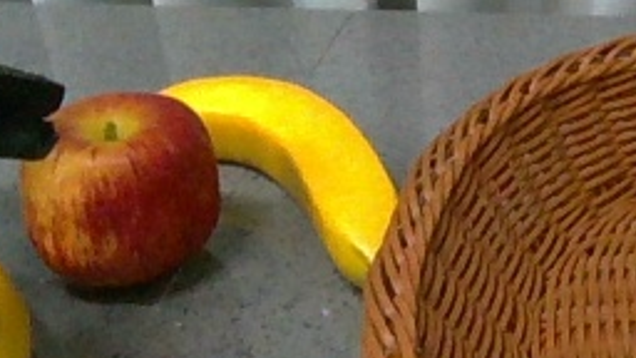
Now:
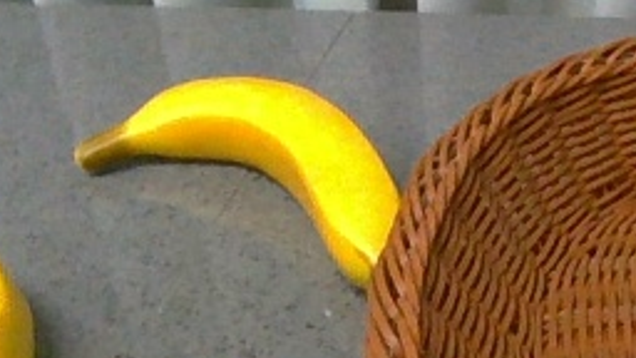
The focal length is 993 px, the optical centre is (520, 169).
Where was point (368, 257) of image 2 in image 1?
[366, 256]
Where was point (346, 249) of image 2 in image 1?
[344, 248]
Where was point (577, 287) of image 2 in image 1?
[575, 285]
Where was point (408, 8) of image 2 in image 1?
[407, 7]
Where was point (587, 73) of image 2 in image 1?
[585, 71]
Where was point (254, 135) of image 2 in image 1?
[252, 133]
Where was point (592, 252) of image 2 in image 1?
[590, 250]
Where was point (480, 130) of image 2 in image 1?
[478, 128]
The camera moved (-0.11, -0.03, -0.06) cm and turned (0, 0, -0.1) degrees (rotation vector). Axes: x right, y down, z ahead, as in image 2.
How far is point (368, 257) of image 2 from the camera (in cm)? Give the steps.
Same point in image 1: (366, 256)
Lens distortion: small
With the camera's turn undone = (366, 256) rotated by (0, 0, 0.1) degrees = (366, 256)
Shift in x = 366 − 368 = -2 px, too small to triangulate
Estimated depth ≈ 35.8 cm
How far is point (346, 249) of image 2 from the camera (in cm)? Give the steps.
Same point in image 1: (344, 248)
Lens distortion: small
With the camera's turn undone = (344, 248) rotated by (0, 0, 0.1) degrees = (344, 248)
Shift in x = 344 − 346 = -2 px, too small to triangulate
Estimated depth ≈ 36.7 cm
